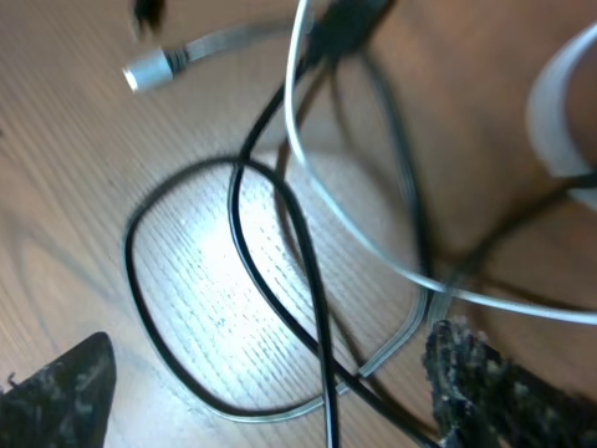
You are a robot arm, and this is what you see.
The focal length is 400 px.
[request] Find the depth of point x=361, y=345. A rough figure will do. Don't use digits.
[reply] one hundred seventy-six millimetres
[request] Point x=55, y=37 vs point x=555, y=264: how much deeper into the scene is the first? A rough figure will do. Don't use digits.
[reply] sixty millimetres
[request] How do point x=62, y=412 and point x=314, y=373 compare, which is closer to the camera?
[reply] point x=62, y=412
[request] What distance is point x=462, y=403 from the camera at? A rough figure will do. Don't use digits.
[reply] seventy-seven millimetres
